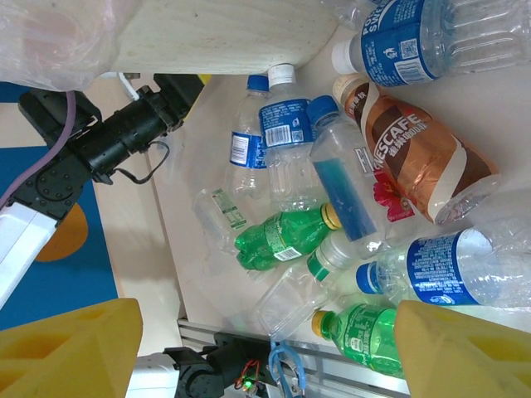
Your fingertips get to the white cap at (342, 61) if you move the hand 6.5 cm right, 5.2 cm up and 24.2 cm forward.
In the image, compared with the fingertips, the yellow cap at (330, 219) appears higher.
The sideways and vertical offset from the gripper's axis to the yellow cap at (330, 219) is 6.8 cm right and 10.5 cm down.
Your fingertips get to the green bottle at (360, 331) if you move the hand 8.8 cm right, 17.7 cm down and 15.0 cm forward.
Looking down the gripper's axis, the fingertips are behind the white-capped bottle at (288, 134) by 27.0 cm.
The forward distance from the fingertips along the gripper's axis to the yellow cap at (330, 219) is 23.6 cm.
